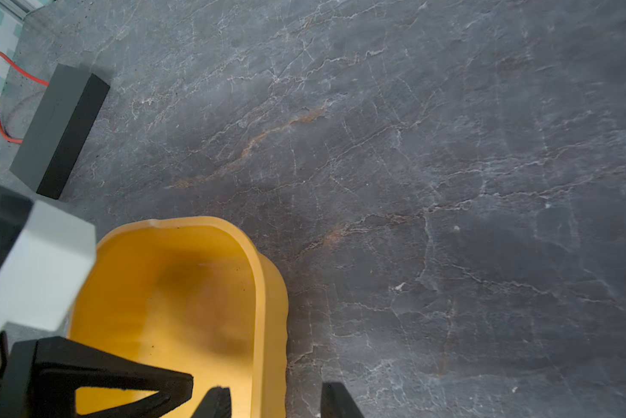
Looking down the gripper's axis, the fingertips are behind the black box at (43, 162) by 312 mm.
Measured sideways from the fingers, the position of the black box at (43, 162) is 303 mm left.
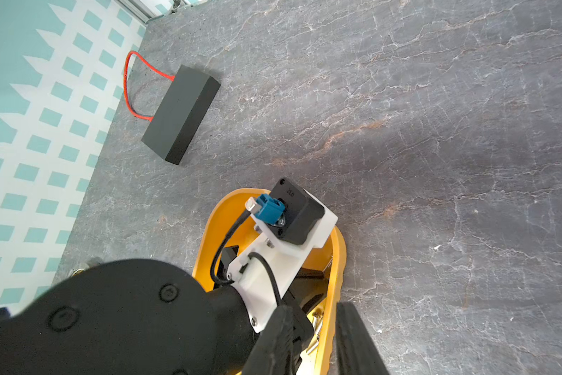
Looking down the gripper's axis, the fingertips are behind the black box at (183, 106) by 380 mm.
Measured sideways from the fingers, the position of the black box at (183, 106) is 238 mm left.
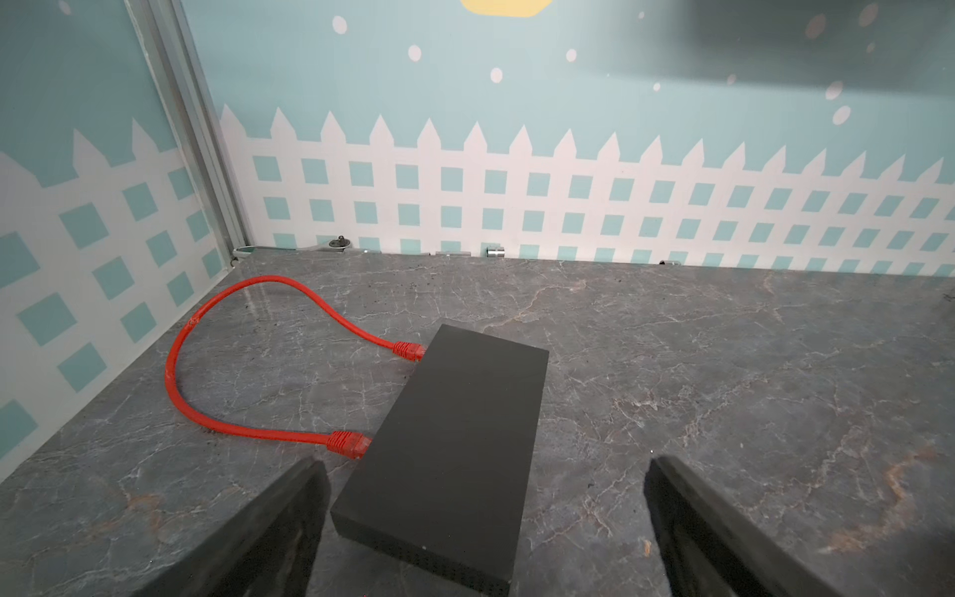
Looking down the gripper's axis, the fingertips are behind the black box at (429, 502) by 54 mm.
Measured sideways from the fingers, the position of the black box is 28 mm left.
